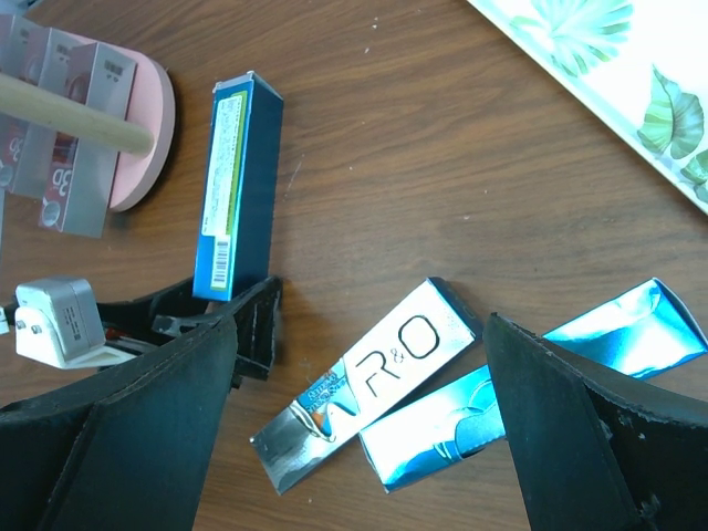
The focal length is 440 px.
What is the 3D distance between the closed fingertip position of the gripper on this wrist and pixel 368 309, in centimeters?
18.2

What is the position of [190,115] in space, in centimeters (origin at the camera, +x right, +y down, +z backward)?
(-18.2, -16.6, -45.7)

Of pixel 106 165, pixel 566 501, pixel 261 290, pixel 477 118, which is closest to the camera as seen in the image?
pixel 566 501

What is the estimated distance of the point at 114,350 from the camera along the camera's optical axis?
0.27 meters

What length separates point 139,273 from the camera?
478 millimetres

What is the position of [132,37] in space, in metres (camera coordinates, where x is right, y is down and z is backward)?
(-0.283, -0.289, -0.528)

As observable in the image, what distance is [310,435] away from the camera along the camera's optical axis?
0.987ft

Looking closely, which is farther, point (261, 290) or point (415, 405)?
point (261, 290)

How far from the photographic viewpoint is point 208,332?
128mm

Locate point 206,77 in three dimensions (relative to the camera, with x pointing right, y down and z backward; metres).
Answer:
(-0.163, -0.202, -0.450)

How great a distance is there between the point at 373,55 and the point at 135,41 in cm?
35.1

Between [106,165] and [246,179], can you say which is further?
[106,165]

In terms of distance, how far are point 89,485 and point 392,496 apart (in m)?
0.28

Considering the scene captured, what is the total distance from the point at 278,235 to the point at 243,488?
0.22 metres

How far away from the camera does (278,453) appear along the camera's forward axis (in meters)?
0.31

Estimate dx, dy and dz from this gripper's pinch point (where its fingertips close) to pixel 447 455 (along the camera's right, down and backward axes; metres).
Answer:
(0.049, 0.085, -0.095)

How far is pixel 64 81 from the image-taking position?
477 millimetres

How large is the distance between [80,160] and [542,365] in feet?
1.60

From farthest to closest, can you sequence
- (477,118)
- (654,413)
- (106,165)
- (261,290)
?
(106,165) > (261,290) > (477,118) > (654,413)

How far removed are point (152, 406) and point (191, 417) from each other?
2.2cm

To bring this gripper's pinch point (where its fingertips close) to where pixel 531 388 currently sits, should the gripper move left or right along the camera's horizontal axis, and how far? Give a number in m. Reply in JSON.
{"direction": "right", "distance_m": 0.043}

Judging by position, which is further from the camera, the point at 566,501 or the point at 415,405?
the point at 415,405

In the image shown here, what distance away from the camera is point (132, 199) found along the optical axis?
0.46m

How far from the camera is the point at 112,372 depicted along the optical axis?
0.316 feet

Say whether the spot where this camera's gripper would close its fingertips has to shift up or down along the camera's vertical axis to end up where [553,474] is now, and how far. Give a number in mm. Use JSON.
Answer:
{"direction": "down", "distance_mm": 27}

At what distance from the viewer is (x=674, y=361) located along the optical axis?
0.640 feet

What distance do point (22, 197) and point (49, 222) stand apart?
0.862 feet
